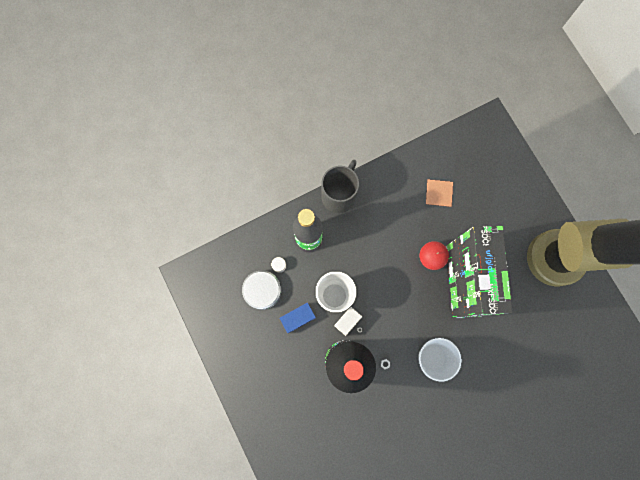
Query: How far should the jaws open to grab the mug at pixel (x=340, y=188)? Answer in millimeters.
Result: 88
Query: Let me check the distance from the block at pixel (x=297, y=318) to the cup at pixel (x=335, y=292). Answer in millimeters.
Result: 106
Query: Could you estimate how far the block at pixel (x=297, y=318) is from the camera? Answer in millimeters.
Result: 1102
